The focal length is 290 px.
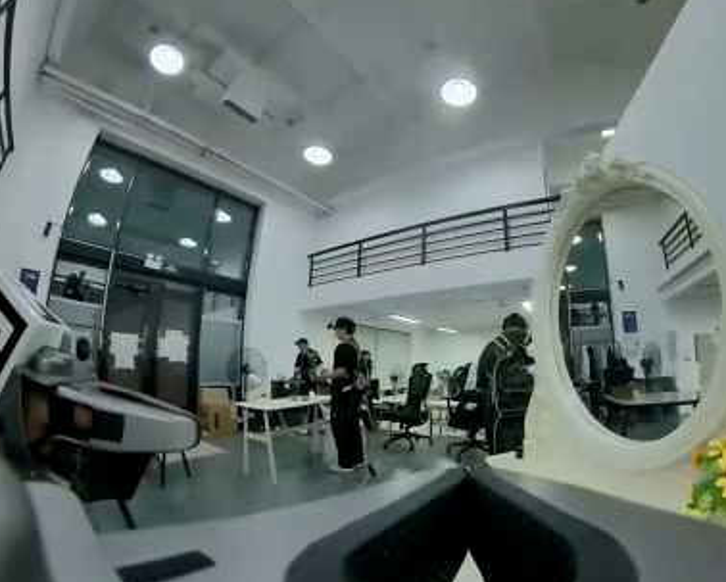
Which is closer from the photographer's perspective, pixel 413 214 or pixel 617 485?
pixel 617 485

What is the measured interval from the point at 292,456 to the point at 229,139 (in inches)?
207.09

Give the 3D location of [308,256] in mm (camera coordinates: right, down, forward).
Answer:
(-1184, -742, 6589)

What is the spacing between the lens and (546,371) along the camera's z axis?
2.060ft

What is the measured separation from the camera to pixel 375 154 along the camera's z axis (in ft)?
16.968

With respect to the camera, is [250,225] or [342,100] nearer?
[342,100]

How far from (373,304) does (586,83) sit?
194.89 inches

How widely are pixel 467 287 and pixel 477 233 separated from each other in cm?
87.9

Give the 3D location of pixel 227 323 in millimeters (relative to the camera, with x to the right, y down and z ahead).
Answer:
(-2497, 545, 5487)

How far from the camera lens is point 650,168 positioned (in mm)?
367

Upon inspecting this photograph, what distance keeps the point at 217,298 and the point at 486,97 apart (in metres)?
5.537

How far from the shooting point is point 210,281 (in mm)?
5451

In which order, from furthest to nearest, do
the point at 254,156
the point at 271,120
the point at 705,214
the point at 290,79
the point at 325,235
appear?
the point at 325,235 > the point at 254,156 > the point at 271,120 > the point at 290,79 > the point at 705,214

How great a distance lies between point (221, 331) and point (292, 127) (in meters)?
3.672

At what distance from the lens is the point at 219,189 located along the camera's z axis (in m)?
5.844

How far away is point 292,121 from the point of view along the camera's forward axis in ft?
15.938

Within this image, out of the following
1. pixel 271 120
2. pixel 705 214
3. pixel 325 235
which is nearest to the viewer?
pixel 705 214

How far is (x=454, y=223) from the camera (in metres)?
4.534

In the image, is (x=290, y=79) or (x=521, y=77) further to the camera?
(x=290, y=79)

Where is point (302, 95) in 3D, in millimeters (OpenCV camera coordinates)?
(-1100, -3021, 4396)

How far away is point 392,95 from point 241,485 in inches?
205.24

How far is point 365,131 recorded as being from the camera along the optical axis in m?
4.790

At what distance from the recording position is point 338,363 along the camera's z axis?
2.817 meters
